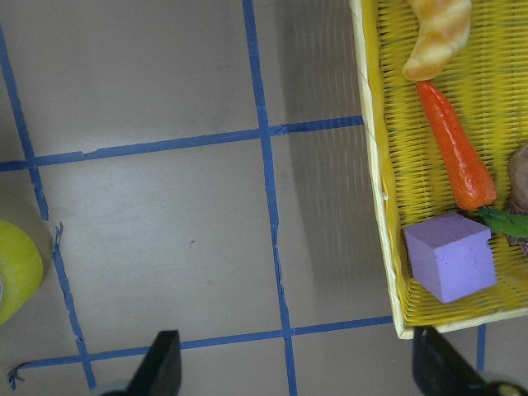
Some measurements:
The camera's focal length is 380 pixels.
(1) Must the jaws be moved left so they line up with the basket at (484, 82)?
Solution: no
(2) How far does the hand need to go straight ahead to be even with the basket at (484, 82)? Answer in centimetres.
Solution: About 24.2 cm.
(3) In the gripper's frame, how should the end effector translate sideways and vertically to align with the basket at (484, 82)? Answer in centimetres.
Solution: Right 21.1 cm / up 15.5 cm.
